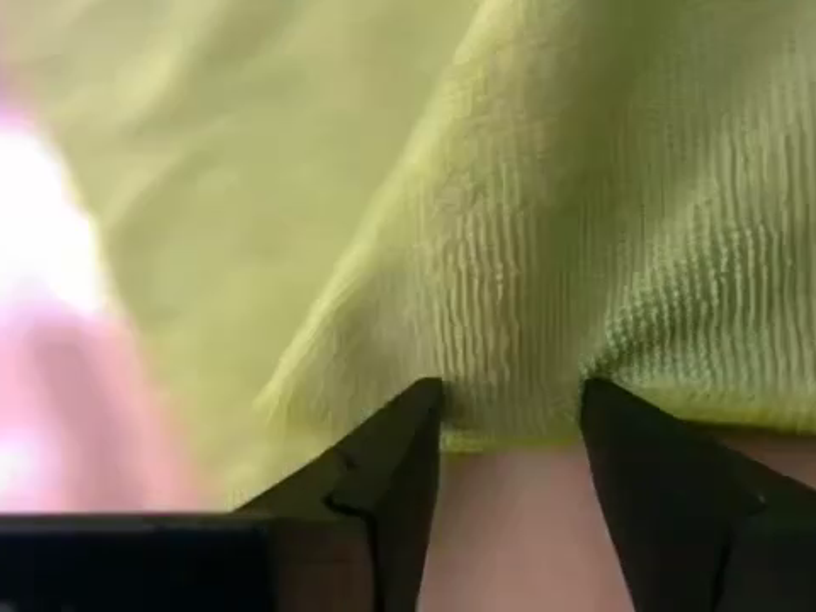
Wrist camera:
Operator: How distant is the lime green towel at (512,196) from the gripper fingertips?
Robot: 0.041 m
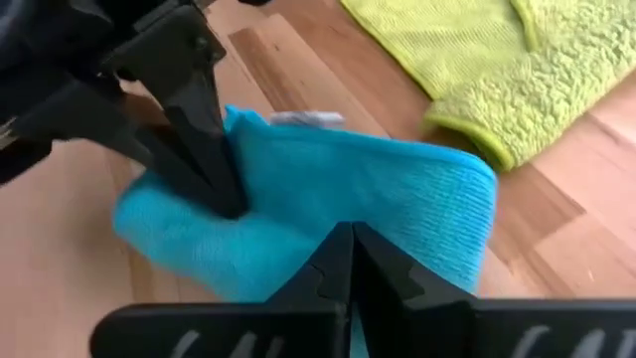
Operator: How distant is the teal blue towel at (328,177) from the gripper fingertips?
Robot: 0.028 m
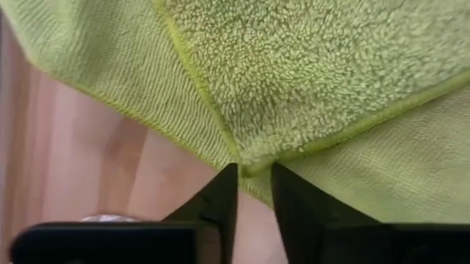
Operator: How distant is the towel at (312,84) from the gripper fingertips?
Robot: 0.046 m
